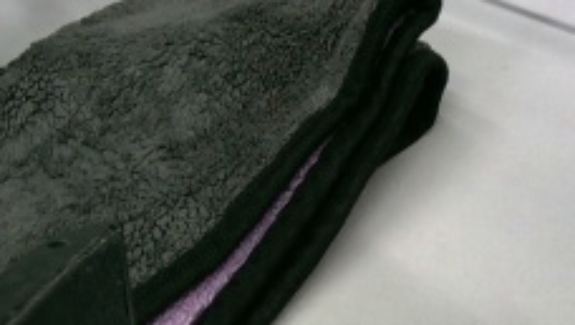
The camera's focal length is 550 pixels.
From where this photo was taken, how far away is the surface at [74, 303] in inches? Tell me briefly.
Depth: 3.0 inches.

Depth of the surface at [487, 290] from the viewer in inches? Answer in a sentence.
I'd estimate 5.4 inches.

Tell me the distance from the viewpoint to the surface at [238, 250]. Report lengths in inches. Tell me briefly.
Depth: 6.0 inches.

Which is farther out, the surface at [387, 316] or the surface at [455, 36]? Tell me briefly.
the surface at [455, 36]

